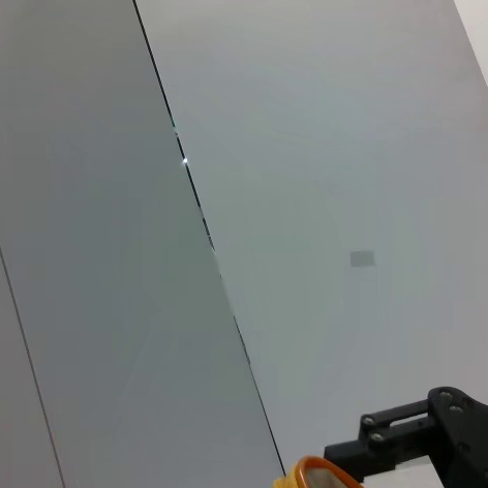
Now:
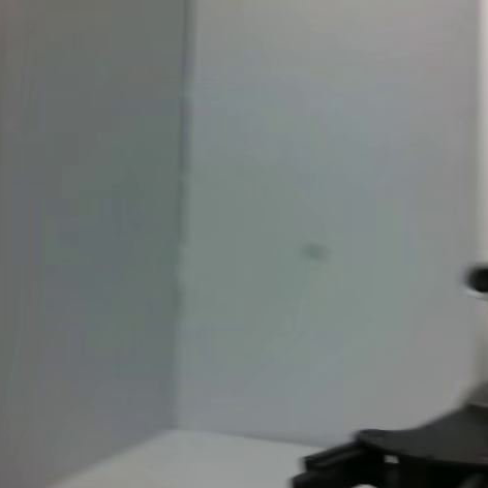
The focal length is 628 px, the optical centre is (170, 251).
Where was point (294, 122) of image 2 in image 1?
[297, 139]
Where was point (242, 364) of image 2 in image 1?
[329, 396]
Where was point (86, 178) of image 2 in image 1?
[110, 263]
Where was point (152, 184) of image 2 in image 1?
[178, 245]
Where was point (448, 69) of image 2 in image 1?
[433, 36]
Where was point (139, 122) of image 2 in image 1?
[145, 191]
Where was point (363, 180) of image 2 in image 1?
[387, 172]
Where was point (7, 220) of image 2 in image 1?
[44, 333]
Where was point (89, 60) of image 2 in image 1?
[78, 150]
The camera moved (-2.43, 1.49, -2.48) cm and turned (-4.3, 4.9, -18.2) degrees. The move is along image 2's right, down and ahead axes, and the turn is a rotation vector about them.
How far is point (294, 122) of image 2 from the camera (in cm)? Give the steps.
Match in image 1: (297, 139)
Lens distortion: small
With the camera's turn undone = (297, 139) rotated by (4.3, -4.9, 18.2) degrees = (280, 130)
Parallax in x = 280 − 294 = -14 px
Pixels from centre = 280 − 170 = 110 px
Depth = (focal length × move right − pixels from centre × move ahead) ÷ parallax = (628 × (-2.43) − 110 × (-2.48)) ÷ (-14) = (-1526.04 − (-272.8)) ÷ (-14) = -1253.24 ÷ (-14) = 89.5 cm
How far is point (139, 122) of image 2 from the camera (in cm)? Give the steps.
Match in image 1: (145, 191)
Lens distortion: small
With the camera's turn undone = (145, 191) rotated by (4.3, -4.9, 18.2) degrees = (119, 130)
Parallax in x = 119 − 139 = -20 px
Pixels from centre = 119 − 170 = -51 px
Depth = (focal length × move right − pixels from centre × move ahead) ÷ parallax = (628 × (-2.43) − (-51) × (-2.48)) ÷ (-20) = (-1526.04 − 126.48) ÷ (-20) = -1652.52 ÷ (-20) = 82.6 cm
